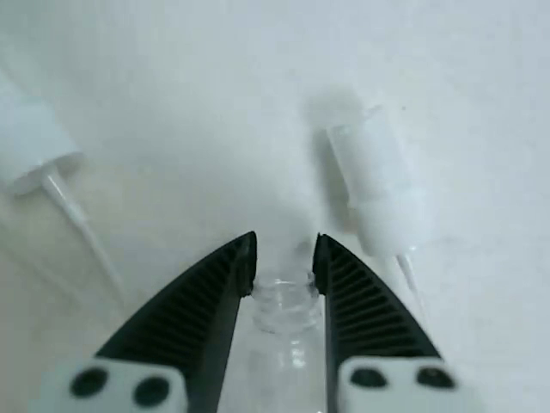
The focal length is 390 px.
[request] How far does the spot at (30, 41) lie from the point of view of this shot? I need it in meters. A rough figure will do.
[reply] 0.13 m
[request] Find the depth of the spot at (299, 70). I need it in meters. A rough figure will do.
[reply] 0.14 m
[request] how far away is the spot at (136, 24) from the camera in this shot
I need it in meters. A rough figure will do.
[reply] 0.14 m
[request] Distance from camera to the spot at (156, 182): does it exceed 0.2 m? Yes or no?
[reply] No
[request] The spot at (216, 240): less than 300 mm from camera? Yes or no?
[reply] Yes
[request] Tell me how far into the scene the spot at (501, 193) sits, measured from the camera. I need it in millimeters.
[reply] 151 mm
